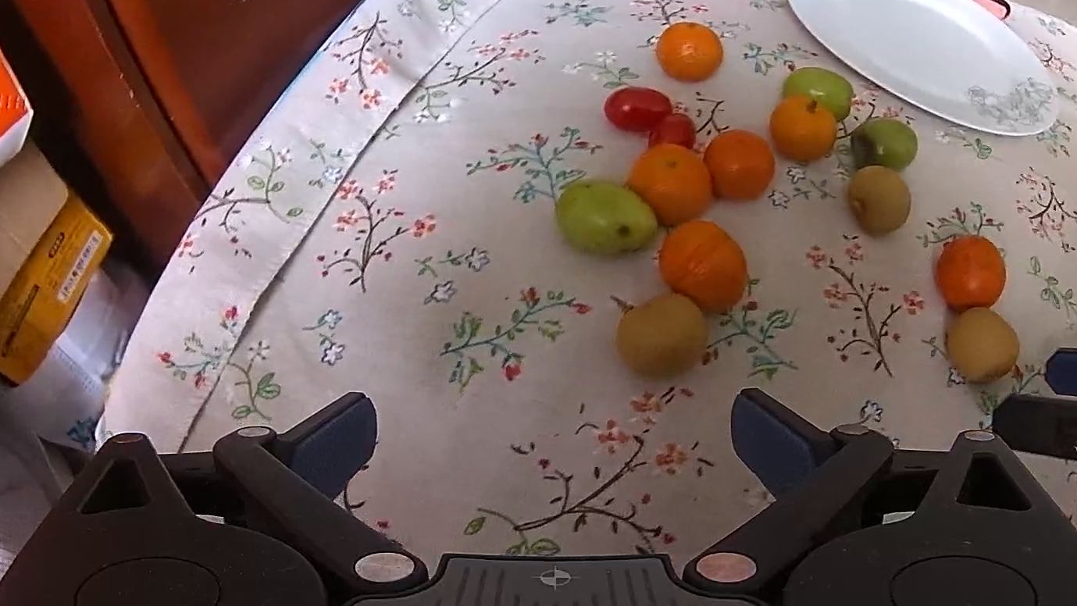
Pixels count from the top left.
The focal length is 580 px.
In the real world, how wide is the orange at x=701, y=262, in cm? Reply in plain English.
Around 3.3 centimeters across.

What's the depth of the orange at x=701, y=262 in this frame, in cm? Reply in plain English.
About 19.0 centimeters from the camera.

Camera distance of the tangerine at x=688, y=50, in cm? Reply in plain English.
Looks like 27.1 centimeters.

